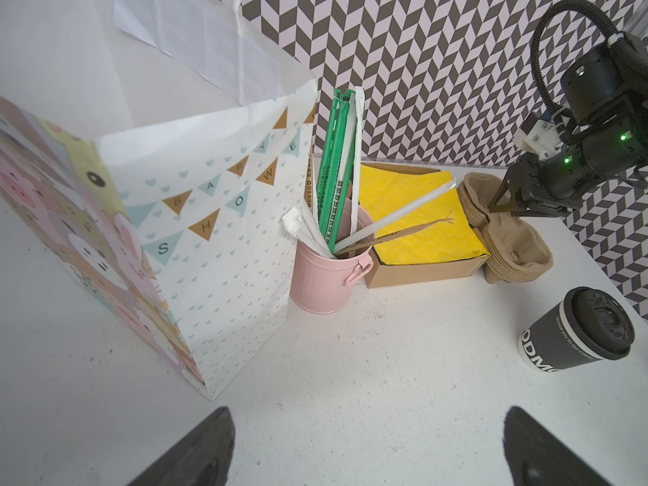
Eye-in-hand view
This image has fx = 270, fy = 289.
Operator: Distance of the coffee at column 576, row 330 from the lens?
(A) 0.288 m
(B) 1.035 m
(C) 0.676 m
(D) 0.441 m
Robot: A
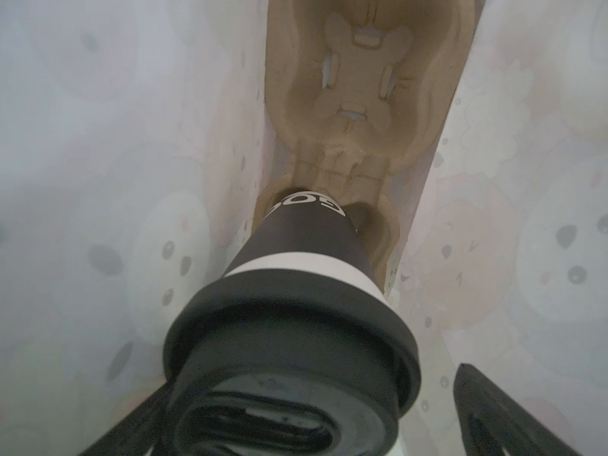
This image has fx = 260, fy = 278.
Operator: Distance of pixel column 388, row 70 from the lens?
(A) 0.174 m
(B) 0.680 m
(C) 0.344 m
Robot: A
